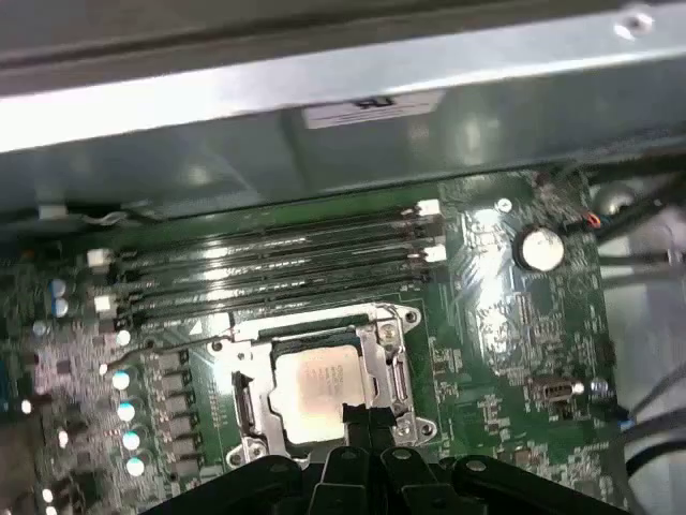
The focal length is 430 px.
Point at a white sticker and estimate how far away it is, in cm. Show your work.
Position in the image: (377, 107)
Endpoints: (305, 118), (441, 99)
Span in pixels = sqrt((441 - 305)**2 + (118 - 99)**2) = 137 px
Physical span ~ 3.1 cm
Depth = focal length * physical span / span in pixels = 430 * 3.1 / 137 = 9.7 cm
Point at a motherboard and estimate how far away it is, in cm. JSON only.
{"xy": [177, 351], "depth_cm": 20.3}
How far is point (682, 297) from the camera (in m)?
0.224
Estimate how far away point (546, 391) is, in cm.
19.9
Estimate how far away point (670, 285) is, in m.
0.225
